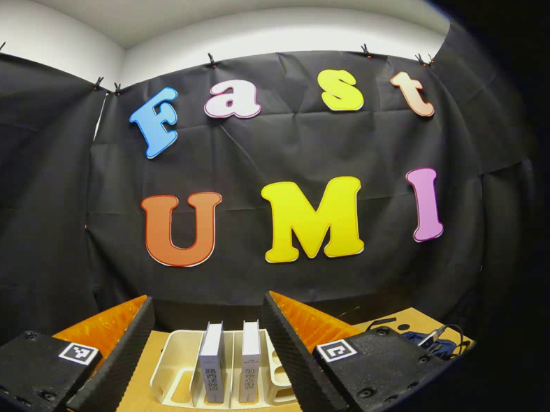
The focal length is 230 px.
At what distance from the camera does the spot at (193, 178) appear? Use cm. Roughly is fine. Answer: 72
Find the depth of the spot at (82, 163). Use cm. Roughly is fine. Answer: 61
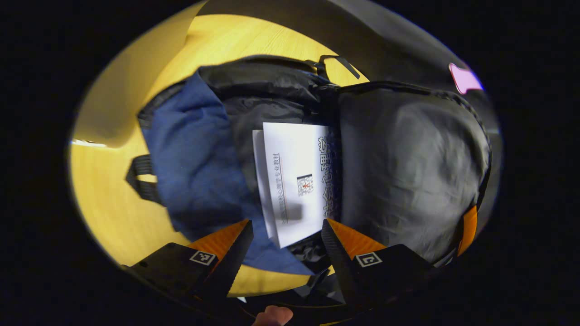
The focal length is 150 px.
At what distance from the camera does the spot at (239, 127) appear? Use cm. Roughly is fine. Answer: 15
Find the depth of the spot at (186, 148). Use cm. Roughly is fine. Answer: 12
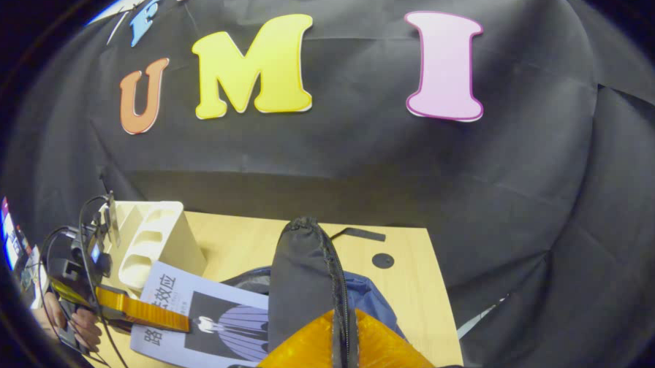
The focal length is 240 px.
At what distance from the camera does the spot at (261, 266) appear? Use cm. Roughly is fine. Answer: 56
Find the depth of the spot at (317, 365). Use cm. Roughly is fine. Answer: 7
